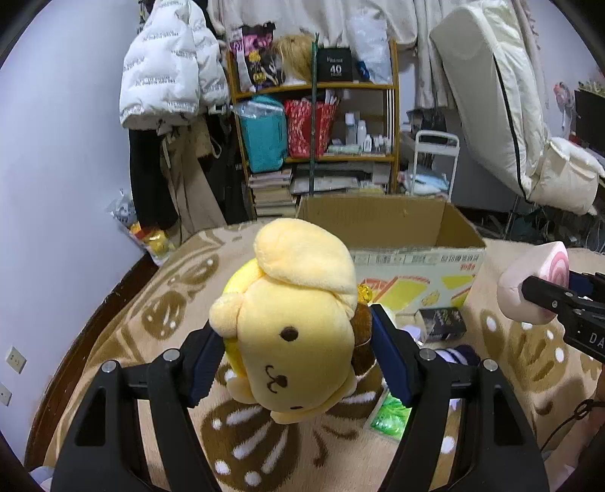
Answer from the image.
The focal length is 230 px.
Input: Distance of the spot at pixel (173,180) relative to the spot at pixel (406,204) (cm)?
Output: 94.2 cm
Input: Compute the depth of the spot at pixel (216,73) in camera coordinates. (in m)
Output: 0.673 m
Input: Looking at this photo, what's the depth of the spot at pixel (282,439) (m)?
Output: 0.177 m
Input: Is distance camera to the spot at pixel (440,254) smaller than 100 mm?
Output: Nope
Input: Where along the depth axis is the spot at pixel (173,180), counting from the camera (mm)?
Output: 899 mm
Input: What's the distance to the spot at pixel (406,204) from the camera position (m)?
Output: 0.346 m
